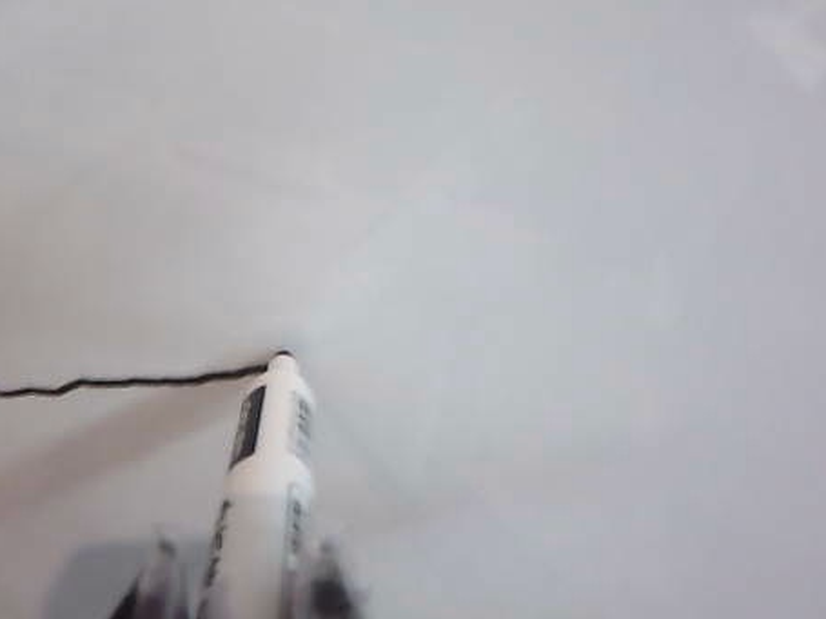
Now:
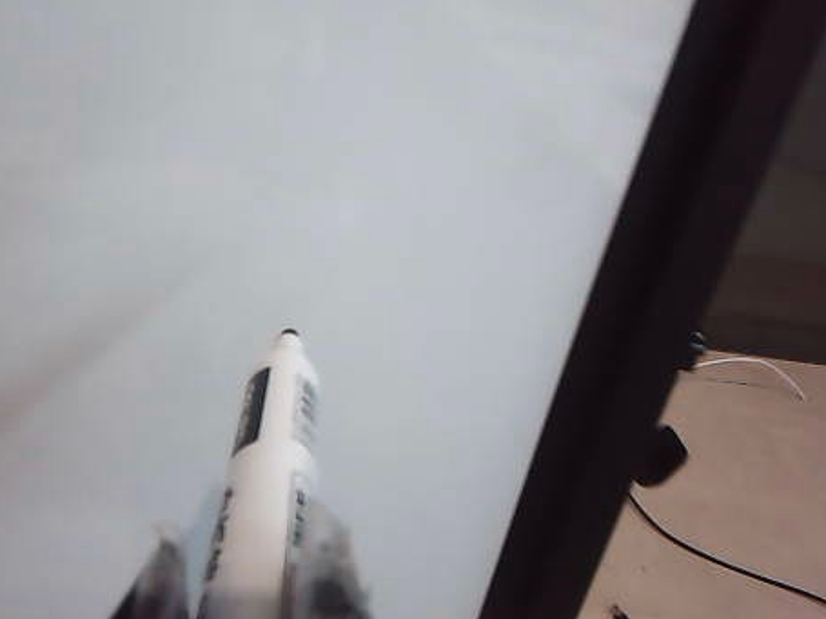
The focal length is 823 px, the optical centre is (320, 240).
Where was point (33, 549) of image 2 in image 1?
out of view
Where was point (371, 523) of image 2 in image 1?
out of view
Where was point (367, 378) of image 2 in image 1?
out of view
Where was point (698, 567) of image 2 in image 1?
out of view
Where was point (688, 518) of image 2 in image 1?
out of view
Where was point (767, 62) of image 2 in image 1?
out of view
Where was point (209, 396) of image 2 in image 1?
out of view
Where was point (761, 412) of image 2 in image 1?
out of view
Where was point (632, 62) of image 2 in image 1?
out of view
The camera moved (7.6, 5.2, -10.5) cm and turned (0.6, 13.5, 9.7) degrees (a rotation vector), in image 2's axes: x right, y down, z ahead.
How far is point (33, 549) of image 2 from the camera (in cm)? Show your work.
Match in image 1: out of view, so can't triangulate
Depth by eye ≈ 35.3 cm
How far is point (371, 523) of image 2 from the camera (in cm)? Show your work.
Match in image 1: out of view, so can't triangulate
Depth by eye ≈ 34.8 cm
